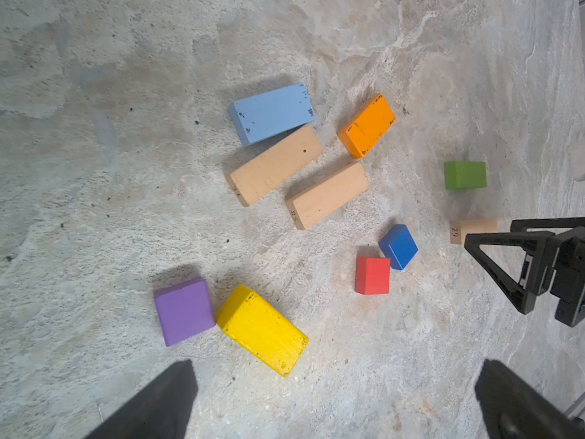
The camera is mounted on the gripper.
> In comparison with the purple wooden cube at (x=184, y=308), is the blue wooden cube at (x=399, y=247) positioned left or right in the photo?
right
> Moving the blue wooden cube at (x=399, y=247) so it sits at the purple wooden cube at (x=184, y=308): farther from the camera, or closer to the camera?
closer
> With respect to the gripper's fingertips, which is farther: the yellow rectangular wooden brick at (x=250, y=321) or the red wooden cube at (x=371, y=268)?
red wooden cube
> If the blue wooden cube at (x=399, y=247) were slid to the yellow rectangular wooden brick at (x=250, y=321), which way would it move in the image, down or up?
down
